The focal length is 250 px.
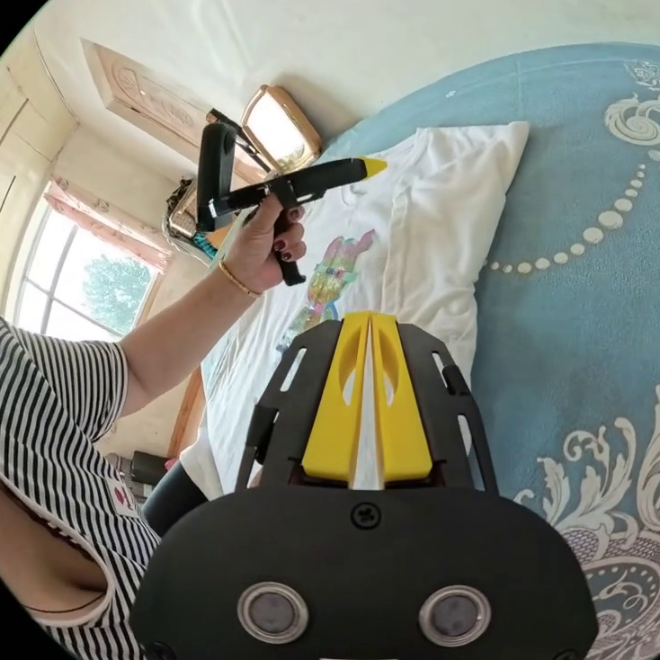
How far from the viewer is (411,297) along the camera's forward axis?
9.83 inches

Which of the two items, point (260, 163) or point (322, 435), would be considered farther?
point (260, 163)

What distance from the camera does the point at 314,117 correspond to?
0.824m

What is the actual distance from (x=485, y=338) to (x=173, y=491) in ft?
2.165

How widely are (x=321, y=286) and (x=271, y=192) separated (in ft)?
0.685

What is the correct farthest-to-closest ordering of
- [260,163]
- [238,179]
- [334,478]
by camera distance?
[238,179] > [260,163] > [334,478]

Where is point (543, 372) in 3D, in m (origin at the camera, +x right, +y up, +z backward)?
(0.143, -0.031, -0.130)

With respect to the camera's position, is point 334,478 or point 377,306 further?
point 377,306

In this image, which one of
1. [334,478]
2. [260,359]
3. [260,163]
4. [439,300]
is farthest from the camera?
[260,163]

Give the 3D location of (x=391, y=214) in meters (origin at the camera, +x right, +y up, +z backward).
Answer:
(0.088, 0.172, -0.341)

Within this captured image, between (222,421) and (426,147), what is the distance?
2.231 ft

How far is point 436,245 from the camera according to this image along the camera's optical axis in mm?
249

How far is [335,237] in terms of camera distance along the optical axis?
45.5 cm

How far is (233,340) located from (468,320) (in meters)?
0.655

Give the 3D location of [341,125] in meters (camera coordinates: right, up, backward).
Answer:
(0.015, 0.813, -0.810)

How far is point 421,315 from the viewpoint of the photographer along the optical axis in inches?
8.99

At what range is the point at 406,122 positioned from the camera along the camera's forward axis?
44.1 cm

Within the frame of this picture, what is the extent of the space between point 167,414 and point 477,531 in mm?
4667

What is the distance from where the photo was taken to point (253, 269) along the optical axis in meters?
0.275

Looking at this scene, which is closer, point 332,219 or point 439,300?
point 439,300

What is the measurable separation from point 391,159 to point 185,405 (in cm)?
437.4

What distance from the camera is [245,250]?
257mm

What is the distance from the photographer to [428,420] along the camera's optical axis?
6.8cm
